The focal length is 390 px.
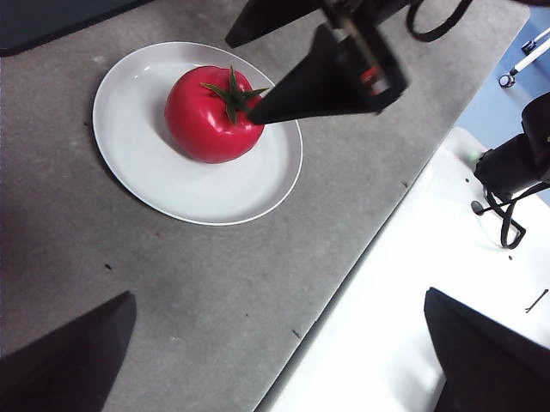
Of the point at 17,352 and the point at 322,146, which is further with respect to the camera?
the point at 322,146

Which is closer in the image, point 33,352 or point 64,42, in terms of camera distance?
point 33,352

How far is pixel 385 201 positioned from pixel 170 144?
9.18 inches

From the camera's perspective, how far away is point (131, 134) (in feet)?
1.094

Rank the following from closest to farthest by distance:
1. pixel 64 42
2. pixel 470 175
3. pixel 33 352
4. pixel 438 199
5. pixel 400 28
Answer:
pixel 33 352, pixel 64 42, pixel 438 199, pixel 470 175, pixel 400 28

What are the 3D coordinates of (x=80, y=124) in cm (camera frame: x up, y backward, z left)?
(6.7, -32.3, 16.6)

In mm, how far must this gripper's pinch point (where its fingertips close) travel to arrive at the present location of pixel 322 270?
246

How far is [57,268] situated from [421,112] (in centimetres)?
44.7

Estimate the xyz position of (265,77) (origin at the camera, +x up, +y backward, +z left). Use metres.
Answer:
(0.132, -0.401, 0.017)

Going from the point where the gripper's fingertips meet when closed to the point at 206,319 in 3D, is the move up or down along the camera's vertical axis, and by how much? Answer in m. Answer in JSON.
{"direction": "down", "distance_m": 0.059}

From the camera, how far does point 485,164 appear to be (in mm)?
503

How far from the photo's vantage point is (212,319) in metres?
0.308

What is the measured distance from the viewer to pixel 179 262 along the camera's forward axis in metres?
0.314

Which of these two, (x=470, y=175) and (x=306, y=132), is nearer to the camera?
(x=306, y=132)

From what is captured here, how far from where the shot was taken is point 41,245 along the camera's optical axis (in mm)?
278

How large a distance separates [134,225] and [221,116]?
11.1 cm

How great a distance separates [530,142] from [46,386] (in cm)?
50.9

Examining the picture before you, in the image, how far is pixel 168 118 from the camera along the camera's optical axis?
323mm

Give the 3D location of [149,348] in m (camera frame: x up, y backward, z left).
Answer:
(-0.102, -0.283, 0.095)

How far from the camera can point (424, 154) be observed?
0.484 meters

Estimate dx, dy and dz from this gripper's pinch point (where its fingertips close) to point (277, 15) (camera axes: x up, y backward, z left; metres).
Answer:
(0.143, -0.109, 0.004)

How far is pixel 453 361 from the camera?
0.340ft

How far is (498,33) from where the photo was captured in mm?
684

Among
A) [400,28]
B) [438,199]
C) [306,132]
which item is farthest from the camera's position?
[400,28]

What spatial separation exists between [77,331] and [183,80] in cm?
25.7

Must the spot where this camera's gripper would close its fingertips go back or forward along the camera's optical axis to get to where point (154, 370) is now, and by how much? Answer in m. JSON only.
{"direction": "forward", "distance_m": 0.156}

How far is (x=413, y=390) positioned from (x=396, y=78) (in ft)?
0.936
